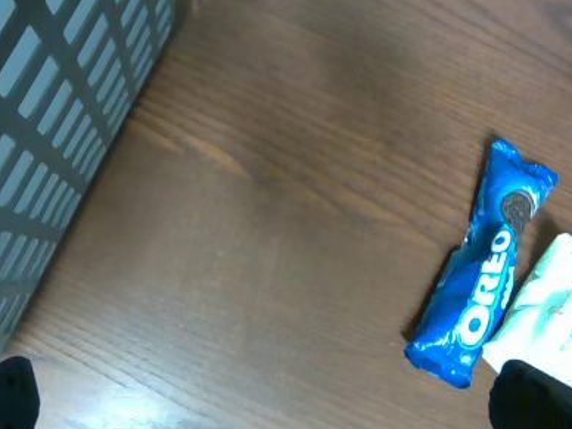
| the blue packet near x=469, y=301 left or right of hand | right |
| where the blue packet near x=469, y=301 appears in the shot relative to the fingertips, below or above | above |
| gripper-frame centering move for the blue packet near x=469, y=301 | 5.9 inches right / 5.2 inches down |
